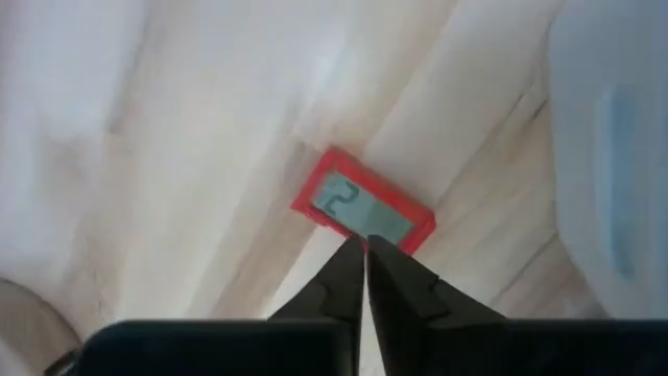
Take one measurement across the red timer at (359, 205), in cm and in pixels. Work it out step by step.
Real span ≈ 6.2 cm
Edges: (311, 175), (420, 244)
Apparent span = sqrt((420 - 311)^2 + (244 - 175)^2) = 129 px
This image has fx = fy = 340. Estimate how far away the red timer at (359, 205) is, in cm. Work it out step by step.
Depth = focal length * real span / apparent span = 340 * 6.2 / 129 = 16.3 cm
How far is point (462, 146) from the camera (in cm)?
15.3
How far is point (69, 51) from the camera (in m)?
0.177
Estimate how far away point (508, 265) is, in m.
0.165
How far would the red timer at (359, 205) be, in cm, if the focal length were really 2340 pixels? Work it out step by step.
Depth = focal length * real span / apparent span = 2340 * 6.2 / 129 = 112.5 cm
